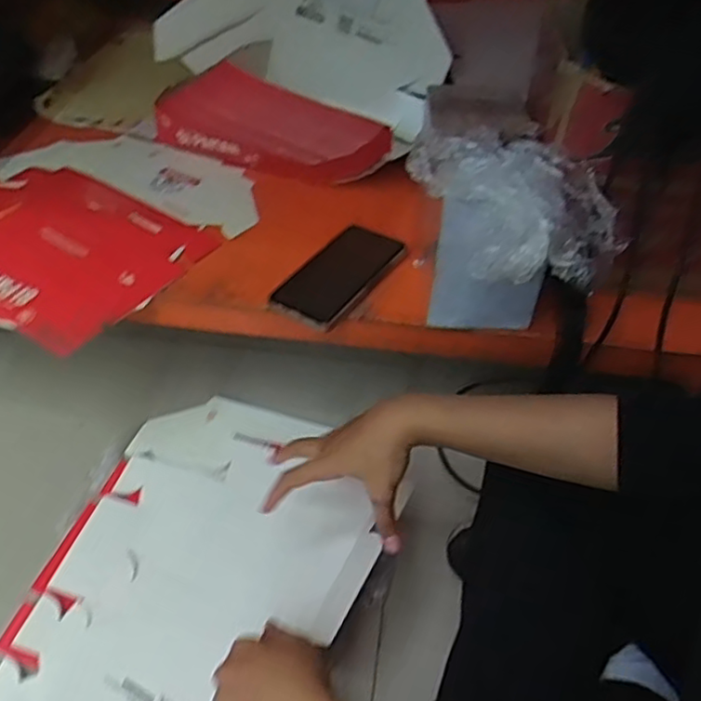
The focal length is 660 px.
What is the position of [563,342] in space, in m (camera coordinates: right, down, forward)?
(0.215, -0.008, 0.664)

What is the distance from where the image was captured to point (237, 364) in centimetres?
90.5

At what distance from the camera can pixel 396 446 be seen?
0.516 m

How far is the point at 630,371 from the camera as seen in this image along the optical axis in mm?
680

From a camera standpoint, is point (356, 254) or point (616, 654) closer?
point (616, 654)

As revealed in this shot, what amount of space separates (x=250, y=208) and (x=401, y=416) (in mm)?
419

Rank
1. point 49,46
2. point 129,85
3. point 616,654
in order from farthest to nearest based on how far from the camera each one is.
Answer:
point 129,85 > point 49,46 > point 616,654

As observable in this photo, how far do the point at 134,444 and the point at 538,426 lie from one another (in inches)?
19.77

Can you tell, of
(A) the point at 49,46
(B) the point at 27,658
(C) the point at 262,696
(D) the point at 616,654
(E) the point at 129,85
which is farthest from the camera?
(E) the point at 129,85

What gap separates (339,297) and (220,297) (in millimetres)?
129

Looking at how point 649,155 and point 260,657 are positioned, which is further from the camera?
point 649,155

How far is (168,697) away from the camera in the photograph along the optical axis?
22.92 inches

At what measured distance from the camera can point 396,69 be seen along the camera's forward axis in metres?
0.879

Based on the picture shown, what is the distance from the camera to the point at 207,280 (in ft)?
2.299

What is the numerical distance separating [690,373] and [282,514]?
44.0cm

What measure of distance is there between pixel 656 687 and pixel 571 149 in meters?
0.464

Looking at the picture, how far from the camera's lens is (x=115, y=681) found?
0.601 meters

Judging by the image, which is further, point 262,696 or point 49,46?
point 49,46

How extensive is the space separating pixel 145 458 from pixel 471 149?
0.498 meters

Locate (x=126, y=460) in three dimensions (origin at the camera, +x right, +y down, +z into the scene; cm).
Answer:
(-26.3, 12.9, 77.6)

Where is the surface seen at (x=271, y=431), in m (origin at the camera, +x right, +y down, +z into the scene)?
(-0.097, 0.099, 0.802)

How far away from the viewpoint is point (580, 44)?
68.6 cm

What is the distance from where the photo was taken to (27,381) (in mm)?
861
